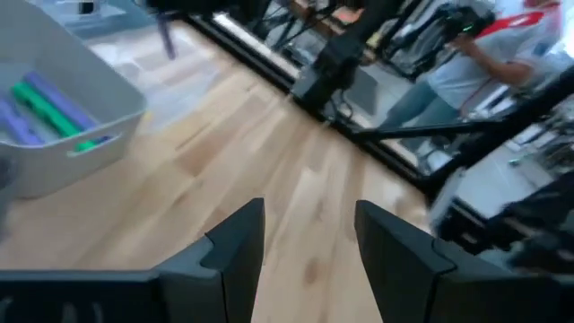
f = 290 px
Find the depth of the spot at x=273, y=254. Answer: around 37.4 centimetres
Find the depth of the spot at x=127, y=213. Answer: around 30.9 centimetres
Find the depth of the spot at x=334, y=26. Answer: around 171.8 centimetres
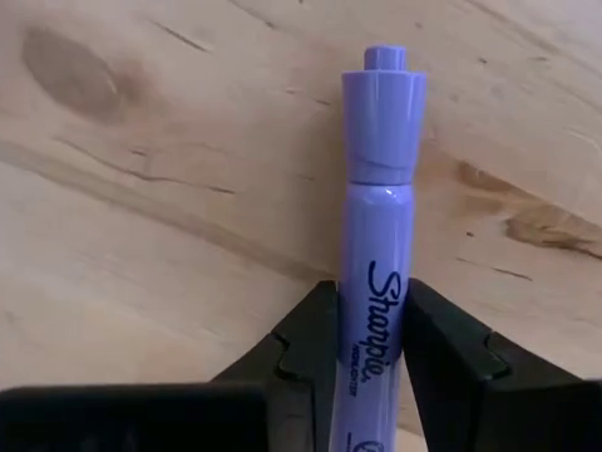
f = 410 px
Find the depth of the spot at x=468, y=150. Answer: around 10.6 centimetres
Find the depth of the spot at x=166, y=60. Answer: around 10.5 centimetres
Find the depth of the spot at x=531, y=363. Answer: around 6.0 centimetres
